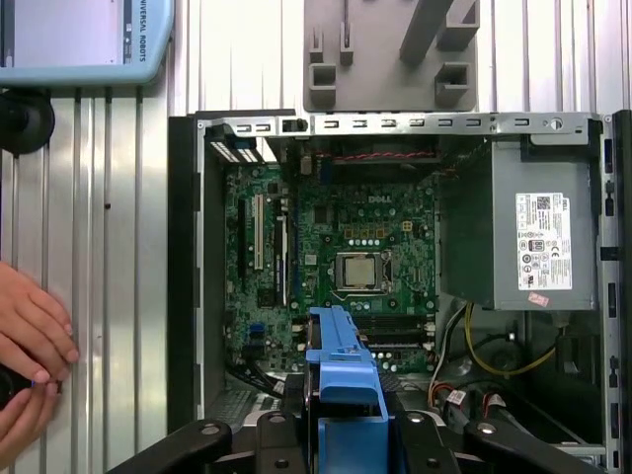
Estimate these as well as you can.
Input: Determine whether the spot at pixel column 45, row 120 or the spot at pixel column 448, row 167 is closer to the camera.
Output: The spot at pixel column 448, row 167
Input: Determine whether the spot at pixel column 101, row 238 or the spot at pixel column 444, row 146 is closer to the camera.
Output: The spot at pixel column 444, row 146
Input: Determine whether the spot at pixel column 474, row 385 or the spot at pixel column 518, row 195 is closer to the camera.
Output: The spot at pixel column 518, row 195
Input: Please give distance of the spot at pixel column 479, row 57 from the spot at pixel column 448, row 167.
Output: 16 centimeters
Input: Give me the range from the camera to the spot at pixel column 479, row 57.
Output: 48 centimeters
